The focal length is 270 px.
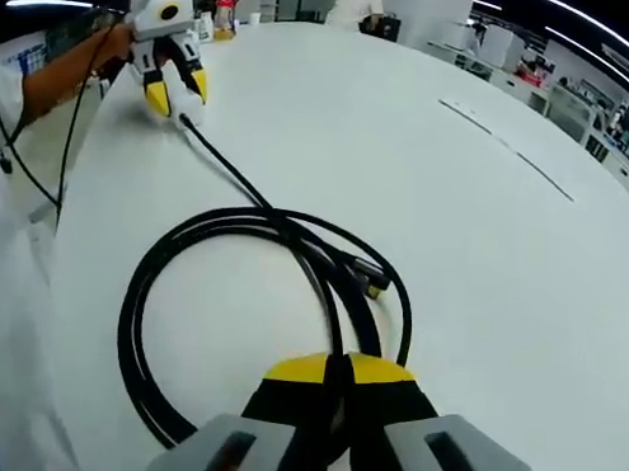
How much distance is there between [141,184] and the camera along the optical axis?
0.206 meters

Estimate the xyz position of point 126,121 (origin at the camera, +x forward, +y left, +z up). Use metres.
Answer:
(0.301, 0.285, 0.169)

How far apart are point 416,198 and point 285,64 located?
461 millimetres

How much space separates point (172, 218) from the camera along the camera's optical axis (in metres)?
0.182

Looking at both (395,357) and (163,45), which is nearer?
(395,357)

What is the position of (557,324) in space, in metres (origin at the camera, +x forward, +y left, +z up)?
(0.136, -0.187, -0.070)

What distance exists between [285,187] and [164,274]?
0.114 meters

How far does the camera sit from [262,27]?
1.151 m

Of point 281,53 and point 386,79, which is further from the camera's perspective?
point 281,53

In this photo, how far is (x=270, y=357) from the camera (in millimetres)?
125

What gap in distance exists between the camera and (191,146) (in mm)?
248

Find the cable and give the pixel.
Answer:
(231, 230)

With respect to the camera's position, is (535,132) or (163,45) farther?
(535,132)

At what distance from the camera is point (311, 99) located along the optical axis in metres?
0.345

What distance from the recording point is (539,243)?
19.2 cm

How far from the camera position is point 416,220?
7.76 inches

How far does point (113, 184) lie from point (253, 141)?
151 mm

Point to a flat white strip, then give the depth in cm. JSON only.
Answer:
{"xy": [514, 150], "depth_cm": 32.5}

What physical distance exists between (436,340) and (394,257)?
0.062m
